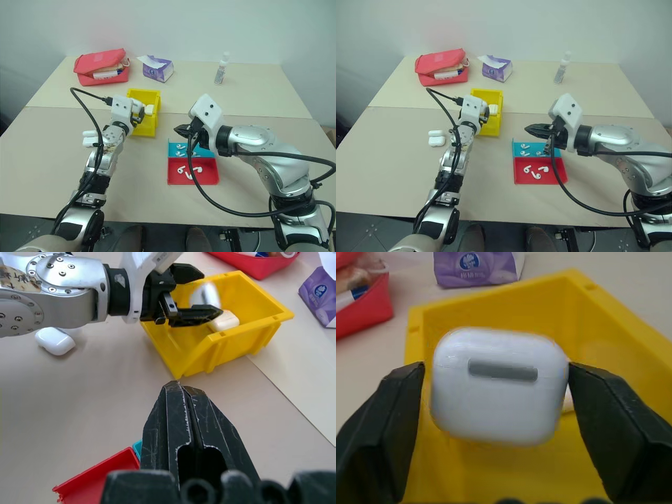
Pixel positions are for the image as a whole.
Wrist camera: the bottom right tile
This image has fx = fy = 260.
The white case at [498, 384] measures five centimetres across.
